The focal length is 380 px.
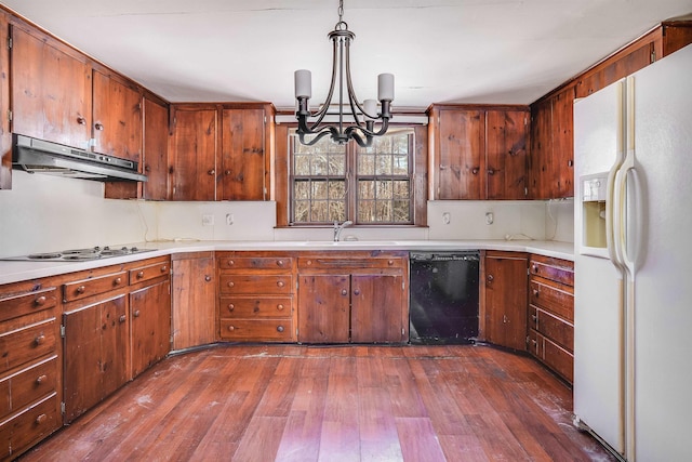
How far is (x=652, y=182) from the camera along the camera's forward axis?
5.12ft

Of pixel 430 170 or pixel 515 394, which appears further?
pixel 430 170

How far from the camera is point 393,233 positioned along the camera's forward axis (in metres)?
4.07

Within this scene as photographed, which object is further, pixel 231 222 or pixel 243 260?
pixel 231 222

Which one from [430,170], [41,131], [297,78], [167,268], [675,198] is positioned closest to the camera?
[675,198]

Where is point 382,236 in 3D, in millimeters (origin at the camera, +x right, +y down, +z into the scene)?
(388, 58, 4066)

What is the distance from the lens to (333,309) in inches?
136

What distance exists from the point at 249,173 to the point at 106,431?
2.41 m

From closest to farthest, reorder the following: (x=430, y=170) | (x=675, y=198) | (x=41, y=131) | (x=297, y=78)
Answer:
1. (x=675, y=198)
2. (x=297, y=78)
3. (x=41, y=131)
4. (x=430, y=170)

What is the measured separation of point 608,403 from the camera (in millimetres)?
1806

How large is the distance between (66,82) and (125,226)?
1.48m

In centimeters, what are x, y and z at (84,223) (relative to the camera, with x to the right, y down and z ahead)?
(-213, -6, 310)

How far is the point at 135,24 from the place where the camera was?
7.54ft

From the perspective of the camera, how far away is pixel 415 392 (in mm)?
2543

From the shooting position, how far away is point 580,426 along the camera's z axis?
6.79 feet

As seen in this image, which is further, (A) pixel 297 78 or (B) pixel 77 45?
(B) pixel 77 45

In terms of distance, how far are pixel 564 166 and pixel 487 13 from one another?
1.69 m

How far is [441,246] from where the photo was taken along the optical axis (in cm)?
345

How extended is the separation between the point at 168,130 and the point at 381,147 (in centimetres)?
220

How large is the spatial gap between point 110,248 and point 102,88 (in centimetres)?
129

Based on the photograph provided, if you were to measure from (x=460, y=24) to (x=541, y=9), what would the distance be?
0.44 m

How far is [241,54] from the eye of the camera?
2717 millimetres

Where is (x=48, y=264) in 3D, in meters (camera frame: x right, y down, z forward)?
(-1.61, 0.18, 2.06)
